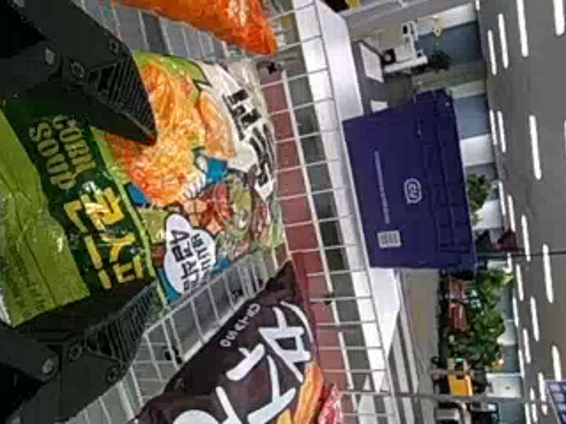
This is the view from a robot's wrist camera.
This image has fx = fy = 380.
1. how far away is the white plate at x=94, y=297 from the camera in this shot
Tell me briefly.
I don't see the white plate anywhere in the frame.
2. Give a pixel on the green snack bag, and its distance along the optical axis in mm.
x=110, y=207, 182 millimeters
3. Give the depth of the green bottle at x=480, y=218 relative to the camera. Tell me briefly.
No green bottle in view, so I can't say.
